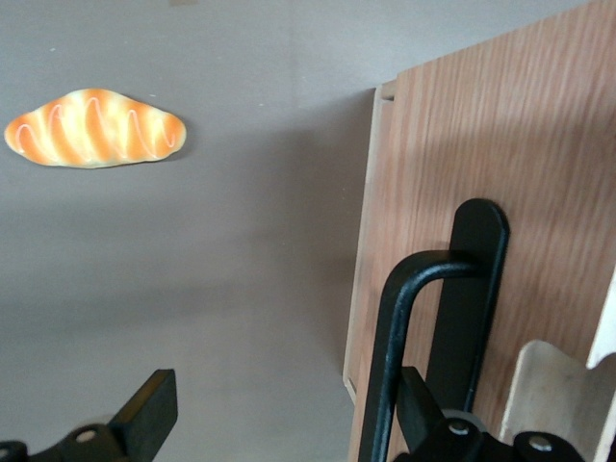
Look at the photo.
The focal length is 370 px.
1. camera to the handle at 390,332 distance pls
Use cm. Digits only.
14.1
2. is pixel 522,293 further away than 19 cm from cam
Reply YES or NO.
NO.
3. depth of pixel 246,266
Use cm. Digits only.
39.2
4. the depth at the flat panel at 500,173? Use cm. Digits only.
14.8
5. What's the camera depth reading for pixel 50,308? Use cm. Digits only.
36.2
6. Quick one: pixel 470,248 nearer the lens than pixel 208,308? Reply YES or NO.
YES.
